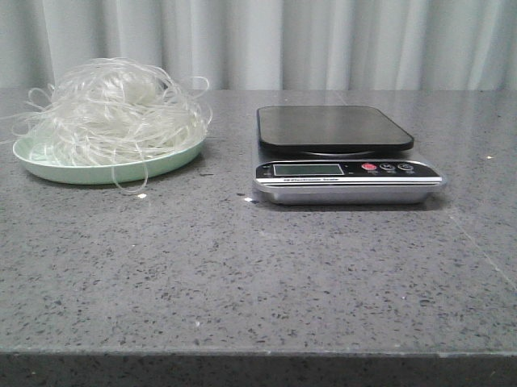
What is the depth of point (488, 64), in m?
0.741
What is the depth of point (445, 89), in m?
0.822
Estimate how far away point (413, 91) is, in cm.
76.4
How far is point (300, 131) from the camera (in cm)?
84.6
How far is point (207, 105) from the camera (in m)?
0.776
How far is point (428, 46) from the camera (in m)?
0.790
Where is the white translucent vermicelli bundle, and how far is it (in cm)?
(123, 114), 35.3 cm
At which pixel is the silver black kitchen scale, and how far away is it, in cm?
(317, 155), 34.7 cm
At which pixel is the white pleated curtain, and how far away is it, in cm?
(238, 45), 80.6 cm
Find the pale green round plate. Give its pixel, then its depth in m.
(96, 159), 0.344 m
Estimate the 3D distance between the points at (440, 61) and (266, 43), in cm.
36.2
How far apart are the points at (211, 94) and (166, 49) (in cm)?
14.1
